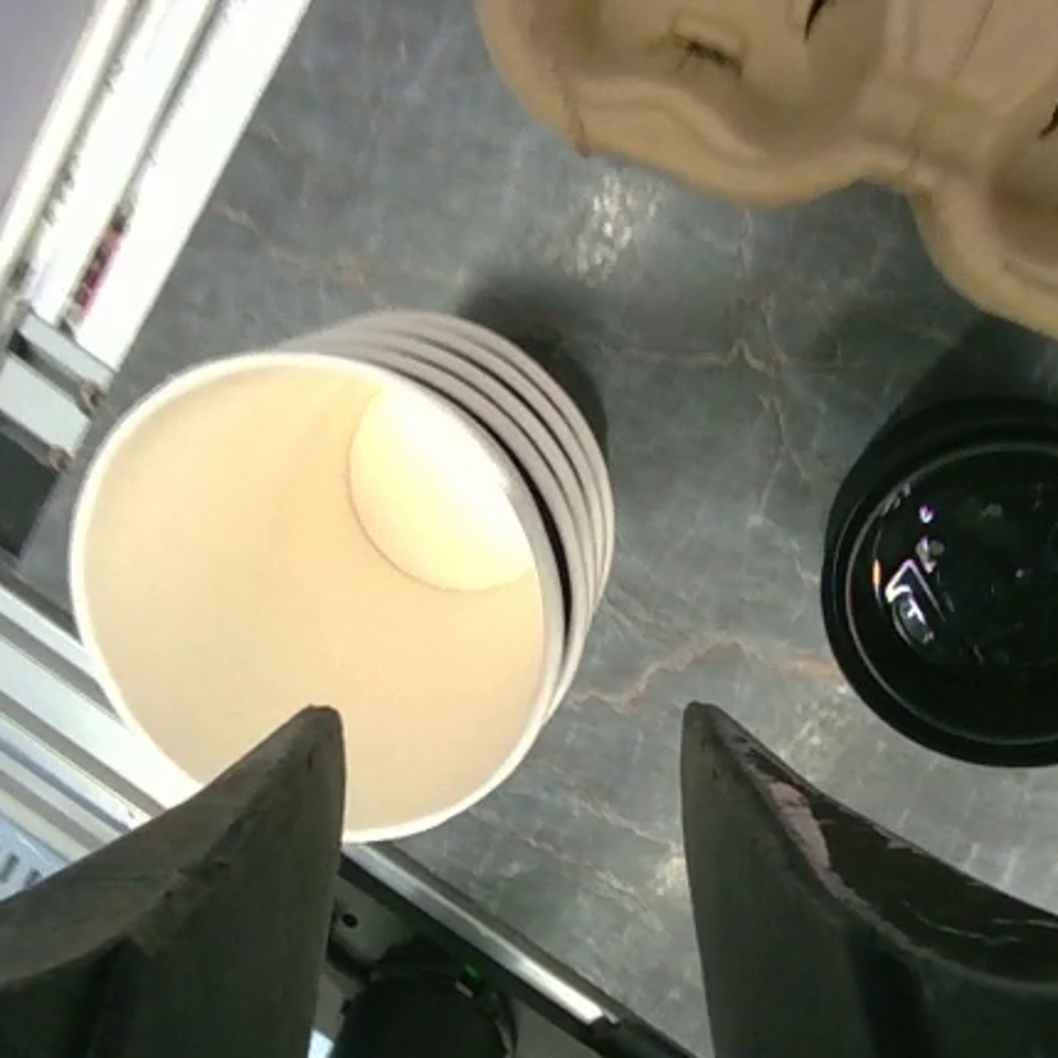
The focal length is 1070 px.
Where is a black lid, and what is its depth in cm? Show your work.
Position in the image: (1017, 585)
Edges: (999, 762), (1039, 402)
Size in pixels = √((1039 - 999)² + (762 - 402)²) = 362 px
Real size ≈ 9.2 cm
Distance = focal length × real size / size in pixels = 1070 × 9.2 / 362 = 27.2 cm
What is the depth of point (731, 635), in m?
0.354
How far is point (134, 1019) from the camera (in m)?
0.064
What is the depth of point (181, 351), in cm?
35.7
